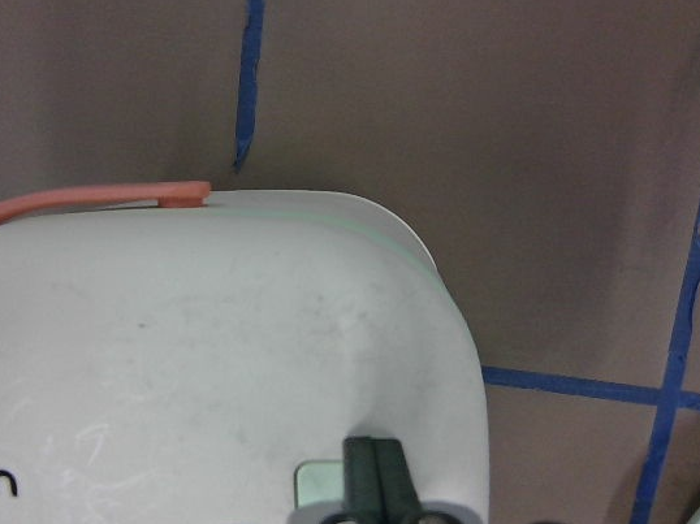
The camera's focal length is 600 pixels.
- range to the button: 15.4cm
- lid (x, y): (168,375)
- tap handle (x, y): tap handle not found
